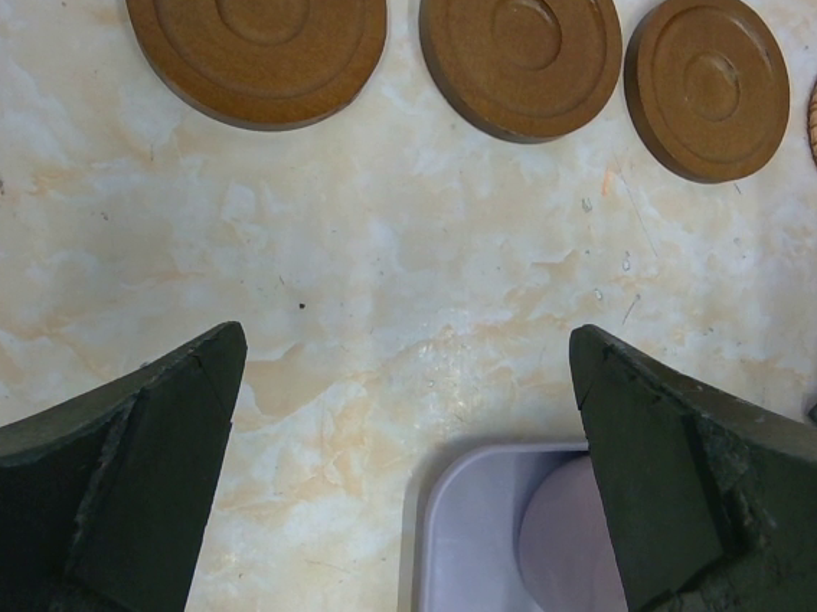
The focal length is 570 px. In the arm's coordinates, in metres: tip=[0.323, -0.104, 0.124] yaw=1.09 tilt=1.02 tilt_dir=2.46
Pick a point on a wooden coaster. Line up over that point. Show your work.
Wooden coaster: pixel (260, 15)
Going straight down, the gripper lands at: (337, 337)
Gap right in the image ≈ -0.039 m
Gap up in the image ≈ 0.139 m
Image right, in the arm's axes = (cos(yaw), sin(yaw)) = (cos(1.09), sin(1.09)) = (0.462, 0.887)
Image up, in the arm's axes = (-sin(yaw), cos(yaw)) = (-0.887, 0.462)
Move = gap right × image right + gap up × image up = -0.039 × (0.462, 0.887) + 0.139 × (-0.887, 0.462) = (-0.141, 0.030) m
Target = tip + move = (0.323, -0.104) + (-0.141, 0.030) = (0.182, -0.074) m
Length of the move = √((-0.141)² + 0.030²) = 0.144 m
Already lined up (within 0.02 m)? 0.144 ≥ 0.02, so no
